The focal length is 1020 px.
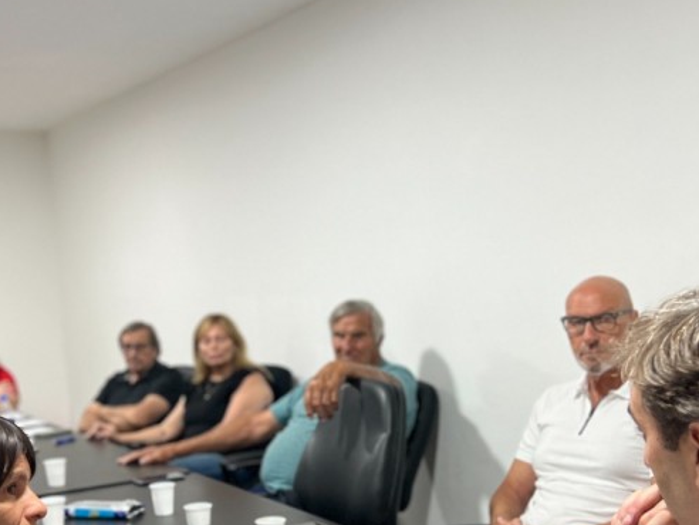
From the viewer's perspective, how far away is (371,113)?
4549mm

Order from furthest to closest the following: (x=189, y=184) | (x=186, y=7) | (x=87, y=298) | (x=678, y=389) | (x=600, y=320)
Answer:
(x=87, y=298)
(x=189, y=184)
(x=186, y=7)
(x=600, y=320)
(x=678, y=389)

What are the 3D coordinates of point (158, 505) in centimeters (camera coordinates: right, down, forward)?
(-55, 70, 287)

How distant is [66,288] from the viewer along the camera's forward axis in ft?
25.8

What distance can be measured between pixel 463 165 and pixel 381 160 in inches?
20.7

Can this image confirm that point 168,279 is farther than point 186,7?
Yes

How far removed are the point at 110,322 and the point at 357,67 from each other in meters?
3.34

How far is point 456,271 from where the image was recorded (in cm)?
414

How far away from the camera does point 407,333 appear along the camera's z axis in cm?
442

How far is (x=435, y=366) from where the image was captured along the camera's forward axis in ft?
14.1

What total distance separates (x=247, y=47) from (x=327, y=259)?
128 centimetres

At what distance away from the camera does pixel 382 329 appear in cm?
440

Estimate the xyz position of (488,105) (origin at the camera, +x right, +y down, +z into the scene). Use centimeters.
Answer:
(52, -58, 396)

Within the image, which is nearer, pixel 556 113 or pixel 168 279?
pixel 556 113

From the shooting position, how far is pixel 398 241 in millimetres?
4428

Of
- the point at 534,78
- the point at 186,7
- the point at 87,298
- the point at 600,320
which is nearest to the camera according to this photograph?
the point at 600,320

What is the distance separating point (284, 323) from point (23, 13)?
6.36 ft

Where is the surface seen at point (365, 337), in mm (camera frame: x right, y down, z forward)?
(65, 312, 4206)

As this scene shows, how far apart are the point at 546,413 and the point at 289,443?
3.64 feet

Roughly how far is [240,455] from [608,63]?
2.11 m

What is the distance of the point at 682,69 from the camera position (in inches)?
128

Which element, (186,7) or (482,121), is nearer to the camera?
(482,121)

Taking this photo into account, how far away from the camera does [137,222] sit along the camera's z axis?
21.9ft
